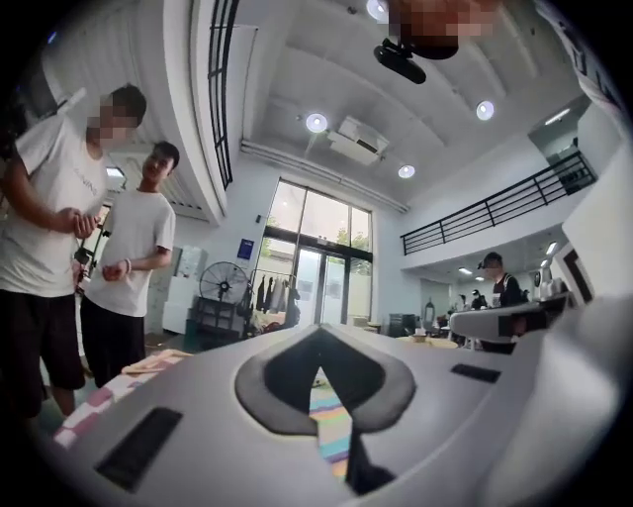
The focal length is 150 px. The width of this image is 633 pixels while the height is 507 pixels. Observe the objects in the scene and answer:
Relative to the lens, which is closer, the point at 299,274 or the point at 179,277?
the point at 179,277

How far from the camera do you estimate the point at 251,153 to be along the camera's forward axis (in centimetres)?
356.1

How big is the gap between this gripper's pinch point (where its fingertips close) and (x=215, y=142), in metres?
3.241

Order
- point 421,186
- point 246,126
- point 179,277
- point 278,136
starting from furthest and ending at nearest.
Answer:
point 421,186 > point 278,136 > point 246,126 > point 179,277

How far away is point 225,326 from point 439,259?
221.20 inches

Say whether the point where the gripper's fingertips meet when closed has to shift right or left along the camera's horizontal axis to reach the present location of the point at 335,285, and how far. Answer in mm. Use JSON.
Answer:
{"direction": "right", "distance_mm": 521}

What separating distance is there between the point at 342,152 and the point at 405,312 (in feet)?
17.979

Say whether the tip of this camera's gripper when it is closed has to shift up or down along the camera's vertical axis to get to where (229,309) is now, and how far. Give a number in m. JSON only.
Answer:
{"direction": "down", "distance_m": 1.087}

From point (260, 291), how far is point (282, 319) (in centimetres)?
80.0

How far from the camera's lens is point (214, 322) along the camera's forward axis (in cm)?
250.2

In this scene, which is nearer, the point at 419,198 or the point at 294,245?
the point at 294,245

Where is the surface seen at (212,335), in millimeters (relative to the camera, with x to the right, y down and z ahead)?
(-2015, 1592, 2311)

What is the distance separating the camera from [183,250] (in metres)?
2.384

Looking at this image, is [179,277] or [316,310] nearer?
[179,277]

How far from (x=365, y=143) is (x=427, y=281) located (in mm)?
5663

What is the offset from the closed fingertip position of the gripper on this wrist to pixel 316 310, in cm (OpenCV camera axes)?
(-0.9, 146.2, 364.8)

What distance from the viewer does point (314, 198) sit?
180.99 inches

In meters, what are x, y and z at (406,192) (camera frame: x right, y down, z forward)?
(3.566, -2.380, 5.183)

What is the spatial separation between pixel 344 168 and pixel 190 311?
5.676 metres

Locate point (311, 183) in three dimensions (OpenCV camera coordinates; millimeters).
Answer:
(-186, -2145, 4408)

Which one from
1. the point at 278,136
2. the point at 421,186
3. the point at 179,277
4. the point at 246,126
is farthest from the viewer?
the point at 421,186

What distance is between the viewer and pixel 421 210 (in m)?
4.558

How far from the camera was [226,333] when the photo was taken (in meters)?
2.488

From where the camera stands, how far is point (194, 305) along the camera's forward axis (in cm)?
222.1

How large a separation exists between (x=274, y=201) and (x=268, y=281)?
2.242 meters

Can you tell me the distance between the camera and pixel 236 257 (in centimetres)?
306.6

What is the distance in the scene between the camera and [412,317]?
353.3 centimetres
